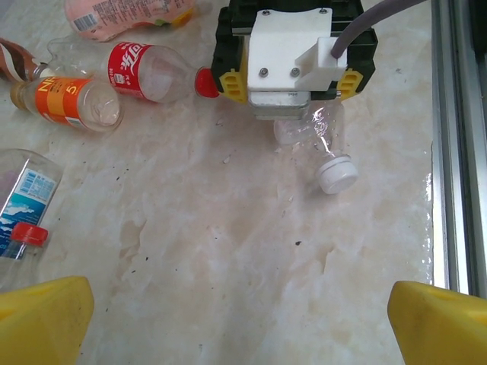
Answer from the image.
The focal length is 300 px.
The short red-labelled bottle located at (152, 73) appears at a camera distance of 337 millimetres.
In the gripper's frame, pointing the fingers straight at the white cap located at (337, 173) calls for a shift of 77 millimetres to the right and 25 millimetres down.
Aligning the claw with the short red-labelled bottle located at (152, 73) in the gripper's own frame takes 100 millimetres to the left and 38 millimetres up.
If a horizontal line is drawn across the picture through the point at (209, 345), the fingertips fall above it.
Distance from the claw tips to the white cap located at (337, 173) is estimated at 170 millimetres.
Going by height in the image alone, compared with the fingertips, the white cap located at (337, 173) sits higher.
